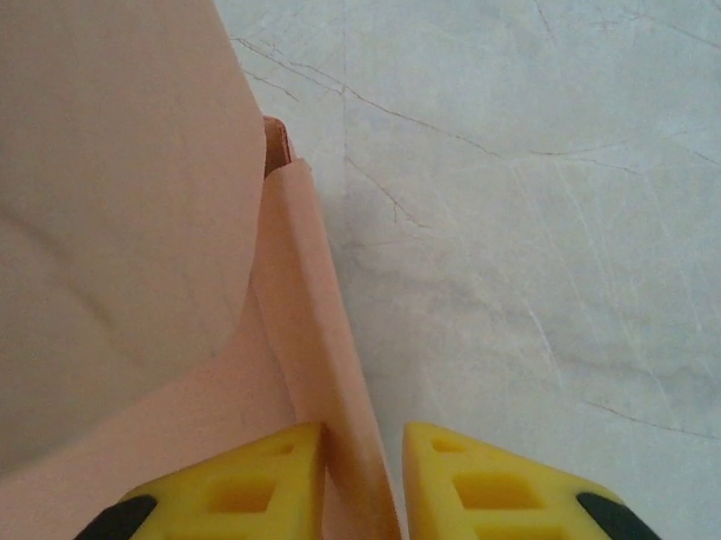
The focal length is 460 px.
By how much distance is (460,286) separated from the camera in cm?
12.5

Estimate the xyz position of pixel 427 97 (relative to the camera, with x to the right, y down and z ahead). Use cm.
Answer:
(1.7, -4.5, 12.0)

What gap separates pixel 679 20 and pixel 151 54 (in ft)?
0.45

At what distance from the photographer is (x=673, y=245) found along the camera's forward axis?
0.425ft

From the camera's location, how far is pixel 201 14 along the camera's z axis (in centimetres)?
11.3

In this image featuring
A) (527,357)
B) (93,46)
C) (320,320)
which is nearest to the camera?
(320,320)

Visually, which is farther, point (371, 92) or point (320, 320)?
point (371, 92)

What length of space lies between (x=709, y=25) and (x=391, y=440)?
0.14 metres

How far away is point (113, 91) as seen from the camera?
10.8cm

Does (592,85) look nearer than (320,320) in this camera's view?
No

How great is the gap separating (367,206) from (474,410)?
6.3 cm

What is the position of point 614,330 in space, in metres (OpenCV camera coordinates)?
(0.072, 0.017, 0.130)

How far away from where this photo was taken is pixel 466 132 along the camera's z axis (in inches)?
4.78

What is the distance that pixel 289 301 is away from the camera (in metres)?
0.10

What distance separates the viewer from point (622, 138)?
12.6 cm

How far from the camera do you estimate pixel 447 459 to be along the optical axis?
7.2cm

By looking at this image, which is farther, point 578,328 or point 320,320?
point 578,328

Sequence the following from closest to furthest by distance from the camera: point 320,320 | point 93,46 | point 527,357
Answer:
point 320,320
point 93,46
point 527,357

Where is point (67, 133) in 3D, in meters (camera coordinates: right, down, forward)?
(-0.069, -0.032, 0.107)

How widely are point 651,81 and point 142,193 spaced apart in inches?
5.37

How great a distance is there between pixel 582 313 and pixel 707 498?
0.07 metres

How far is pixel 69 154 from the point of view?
4.24 inches
